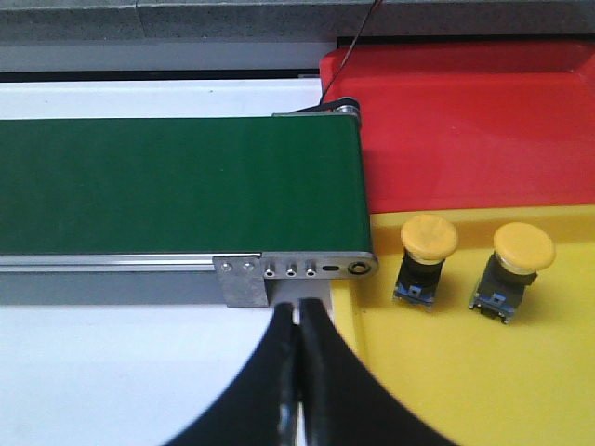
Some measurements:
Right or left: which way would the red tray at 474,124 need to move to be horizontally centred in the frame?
left
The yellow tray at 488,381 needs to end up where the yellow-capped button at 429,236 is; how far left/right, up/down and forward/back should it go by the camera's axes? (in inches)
1.7 inches left; 4.0 inches up; 0.4 inches back
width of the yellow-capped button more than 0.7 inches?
yep
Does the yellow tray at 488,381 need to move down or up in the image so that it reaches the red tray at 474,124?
up
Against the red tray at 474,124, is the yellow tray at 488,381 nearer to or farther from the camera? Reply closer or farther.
closer
